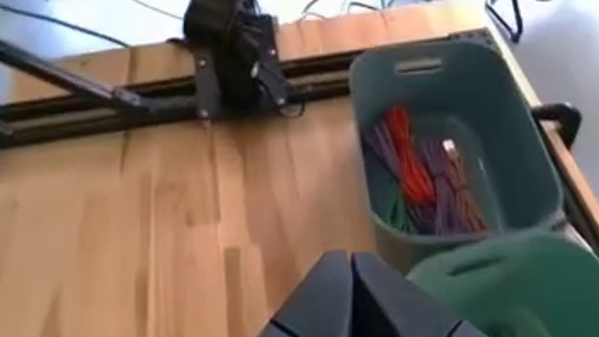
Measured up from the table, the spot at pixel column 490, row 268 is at 8cm.
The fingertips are 48cm off the table.
